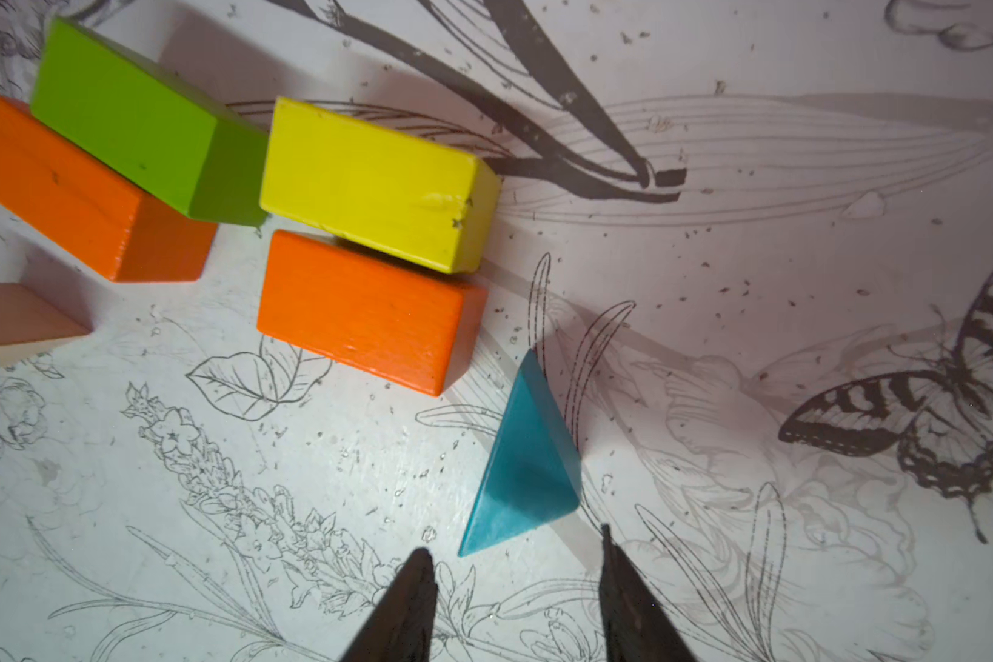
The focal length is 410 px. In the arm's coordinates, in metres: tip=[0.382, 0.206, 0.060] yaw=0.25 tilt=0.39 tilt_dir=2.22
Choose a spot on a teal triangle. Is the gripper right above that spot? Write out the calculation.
Teal triangle: at (531, 484)
Spot straight below the gripper: (528, 522)
Error right in the image ≈ 0.002 m
Error up in the image ≈ 0.010 m
Image right, in the arm's axes = (cos(yaw), sin(yaw)) = (cos(0.25), sin(0.25)) = (0.969, 0.247)
Image up, in the arm's axes = (-sin(yaw), cos(yaw)) = (-0.247, 0.969)
Move = error right × image right + error up × image up = 0.002 × (0.969, 0.247) + 0.010 × (-0.247, 0.969) = (-0.001, 0.010) m
New position = tip + move = (0.382, 0.206) + (-0.001, 0.010) = (0.381, 0.216) m
Length of the move = √((-0.001)² + 0.010²) = 0.010 m
Lined up (within 0.02 m)? 0.010 < 0.02, so yes
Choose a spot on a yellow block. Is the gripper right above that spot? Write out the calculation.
Yellow block: at (401, 193)
Spot straight below the gripper: (528, 522)
Error right in the image ≈ -0.036 m
Error up in the image ≈ 0.085 m
Image right, in the arm's axes = (cos(yaw), sin(yaw)) = (cos(0.25), sin(0.25)) = (0.969, 0.247)
Image up, in the arm's axes = (-sin(yaw), cos(yaw)) = (-0.247, 0.969)
Move = error right × image right + error up × image up = -0.036 × (0.969, 0.247) + 0.085 × (-0.247, 0.969) = (-0.056, 0.073) m
New position = tip + move = (0.382, 0.206) + (-0.056, 0.073) = (0.326, 0.279) m
Length of the move = √((-0.056)² + 0.073²) = 0.092 m
Lined up (within 0.02 m)? 0.092 ≥ 0.02, so no
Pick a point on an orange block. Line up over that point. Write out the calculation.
Orange block: at (106, 221)
Spot straight below the gripper: (528, 522)
Error right in the image ≈ -0.132 m
Error up in the image ≈ 0.079 m
Image right, in the arm's axes = (cos(yaw), sin(yaw)) = (cos(0.25), sin(0.25)) = (0.969, 0.247)
Image up, in the arm's axes = (-sin(yaw), cos(yaw)) = (-0.247, 0.969)
Move = error right × image right + error up × image up = -0.132 × (0.969, 0.247) + 0.079 × (-0.247, 0.969) = (-0.147, 0.044) m
New position = tip + move = (0.382, 0.206) + (-0.147, 0.044) = (0.235, 0.250) m
Length of the move = √((-0.147)² + 0.044²) = 0.153 m
Lined up to begin with (within 0.02 m)? 0.153 ≥ 0.02, so no
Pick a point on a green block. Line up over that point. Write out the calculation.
Green block: at (147, 123)
Spot straight below the gripper: (528, 522)
Error right in the image ≈ -0.113 m
Error up in the image ≈ 0.105 m
Image right, in the arm's axes = (cos(yaw), sin(yaw)) = (cos(0.25), sin(0.25)) = (0.969, 0.247)
Image up, in the arm's axes = (-sin(yaw), cos(yaw)) = (-0.247, 0.969)
Move = error right × image right + error up × image up = -0.113 × (0.969, 0.247) + 0.105 × (-0.247, 0.969) = (-0.135, 0.074) m
New position = tip + move = (0.382, 0.206) + (-0.135, 0.074) = (0.247, 0.280) m
Length of the move = √((-0.135)² + 0.074²) = 0.154 m
Lined up to begin with (within 0.02 m)? 0.154 ≥ 0.02, so no
